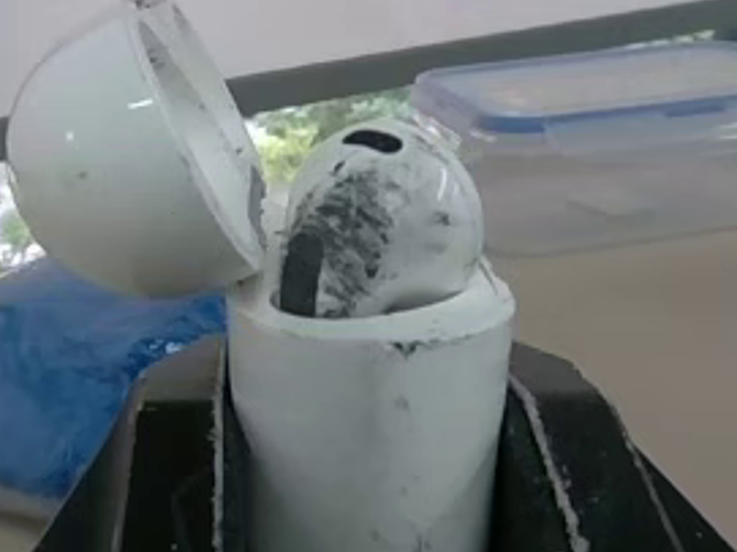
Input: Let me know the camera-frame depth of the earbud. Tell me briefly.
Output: About 2.7 inches from the camera.
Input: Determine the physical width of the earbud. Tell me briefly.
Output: Looks like 0.5 inches.
